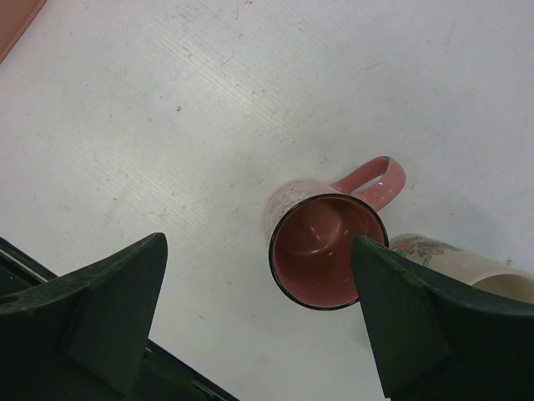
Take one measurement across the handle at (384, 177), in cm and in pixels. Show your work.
Physical size ≈ 4.2 cm
Opposite edges: (356, 196), (402, 167)
Apparent size = sqrt((402 - 356)^2 + (196 - 167)^2) = 54 px
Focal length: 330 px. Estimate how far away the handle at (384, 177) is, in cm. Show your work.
Depth = focal length * physical size / apparent size = 330 * 4.2 / 54 = 25.7 cm
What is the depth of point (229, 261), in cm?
35.2
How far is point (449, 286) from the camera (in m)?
0.09
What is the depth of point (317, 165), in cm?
34.0
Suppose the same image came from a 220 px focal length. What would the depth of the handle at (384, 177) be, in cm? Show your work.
Depth = focal length * physical size / apparent size = 220 * 4.2 / 54 = 17.1 cm
